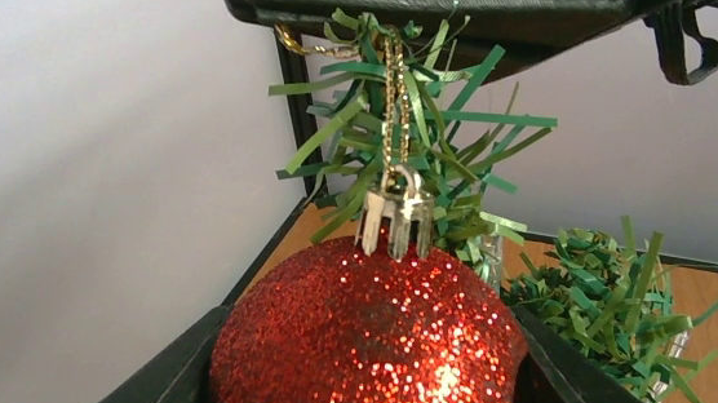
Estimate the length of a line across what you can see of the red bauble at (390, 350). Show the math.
Physical size ~ 4.8 cm
Endpoints: (215, 350), (526, 350)
Apparent size = 526 - 215 = 311 px
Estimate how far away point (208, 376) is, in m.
0.078
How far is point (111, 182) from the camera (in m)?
0.507
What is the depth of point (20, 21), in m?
0.406
